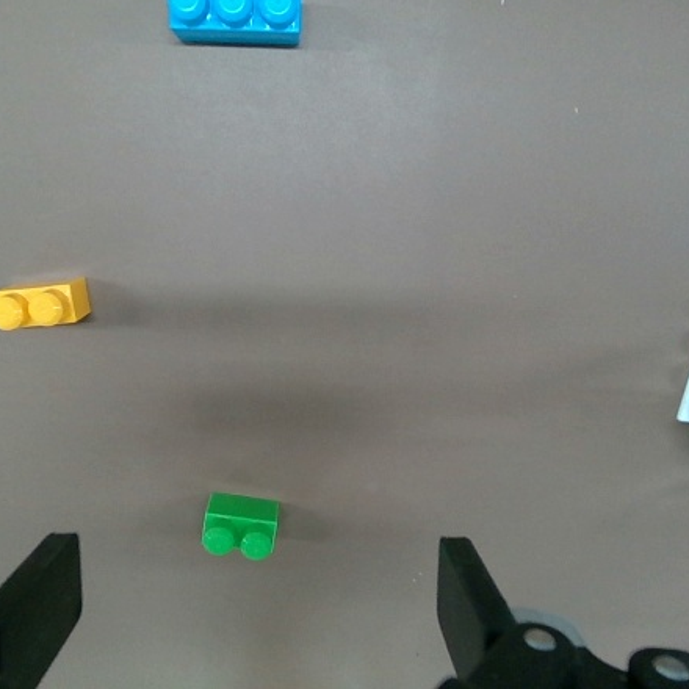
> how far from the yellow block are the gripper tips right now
That's about 36cm.
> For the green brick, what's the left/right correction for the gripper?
About 4cm left, I think.
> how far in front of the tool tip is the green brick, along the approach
Estimated 34cm.
